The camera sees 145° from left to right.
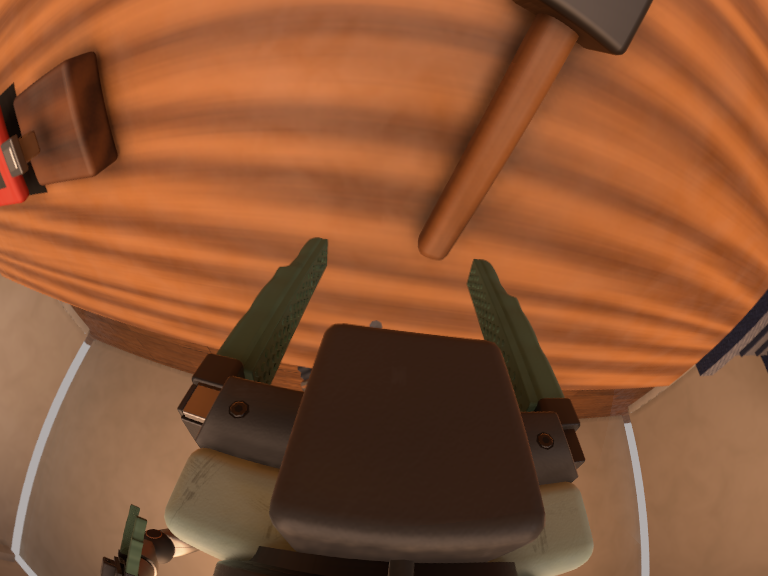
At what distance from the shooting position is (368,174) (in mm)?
181

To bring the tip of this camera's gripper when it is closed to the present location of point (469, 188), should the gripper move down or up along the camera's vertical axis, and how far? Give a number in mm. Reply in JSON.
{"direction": "up", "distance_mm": 40}

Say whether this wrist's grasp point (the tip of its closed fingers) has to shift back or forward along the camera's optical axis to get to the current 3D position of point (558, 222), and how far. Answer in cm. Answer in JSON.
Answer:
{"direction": "forward", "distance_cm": 2.0}

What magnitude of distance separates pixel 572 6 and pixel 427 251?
0.533 feet

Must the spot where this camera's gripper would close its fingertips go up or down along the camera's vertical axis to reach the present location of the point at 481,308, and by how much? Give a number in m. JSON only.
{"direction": "down", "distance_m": 0.024}

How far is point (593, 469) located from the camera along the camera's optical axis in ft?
7.02

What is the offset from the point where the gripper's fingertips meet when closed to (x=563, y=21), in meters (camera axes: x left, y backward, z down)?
(-0.071, 0.088, -0.103)

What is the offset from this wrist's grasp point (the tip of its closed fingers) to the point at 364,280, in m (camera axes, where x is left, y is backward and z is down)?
(0.025, -0.081, 0.009)

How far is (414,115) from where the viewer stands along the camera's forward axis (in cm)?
15.0

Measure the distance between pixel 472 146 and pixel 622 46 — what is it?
0.10 m

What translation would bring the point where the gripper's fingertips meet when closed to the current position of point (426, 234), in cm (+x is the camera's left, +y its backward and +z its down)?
(-1.8, -2.0, -1.9)

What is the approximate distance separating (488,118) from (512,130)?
0.045 feet

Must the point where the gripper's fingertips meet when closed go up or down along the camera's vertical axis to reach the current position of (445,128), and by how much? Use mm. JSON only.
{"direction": "up", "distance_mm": 76}

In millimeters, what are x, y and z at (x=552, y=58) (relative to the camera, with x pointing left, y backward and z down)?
(-78, -97, -107)

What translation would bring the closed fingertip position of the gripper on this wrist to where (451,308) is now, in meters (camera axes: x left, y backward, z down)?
(-0.051, -0.096, 0.033)

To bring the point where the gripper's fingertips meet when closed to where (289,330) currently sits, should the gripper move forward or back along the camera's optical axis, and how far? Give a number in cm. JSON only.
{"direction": "back", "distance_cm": 5.8}

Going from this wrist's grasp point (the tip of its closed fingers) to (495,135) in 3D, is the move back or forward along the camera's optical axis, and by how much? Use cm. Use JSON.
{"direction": "back", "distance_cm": 3.5}

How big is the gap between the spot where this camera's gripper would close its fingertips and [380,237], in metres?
0.05

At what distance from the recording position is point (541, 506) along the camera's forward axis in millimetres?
25

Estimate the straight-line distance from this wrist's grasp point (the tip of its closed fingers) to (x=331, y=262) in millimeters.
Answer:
86
